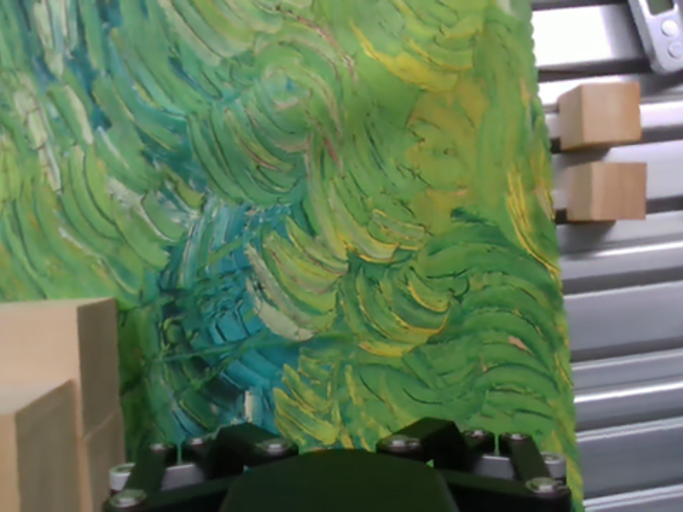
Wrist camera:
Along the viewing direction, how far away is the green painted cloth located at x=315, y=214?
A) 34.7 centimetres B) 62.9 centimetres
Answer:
A) 34.7 centimetres
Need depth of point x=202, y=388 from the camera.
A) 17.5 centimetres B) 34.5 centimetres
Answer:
B) 34.5 centimetres
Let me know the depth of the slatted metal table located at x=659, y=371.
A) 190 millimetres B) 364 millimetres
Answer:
B) 364 millimetres
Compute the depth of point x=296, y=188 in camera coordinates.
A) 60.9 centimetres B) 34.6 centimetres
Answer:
B) 34.6 centimetres
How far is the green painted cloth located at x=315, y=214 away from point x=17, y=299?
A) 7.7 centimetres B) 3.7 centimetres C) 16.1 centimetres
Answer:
C) 16.1 centimetres
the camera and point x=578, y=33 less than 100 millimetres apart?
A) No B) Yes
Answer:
A) No
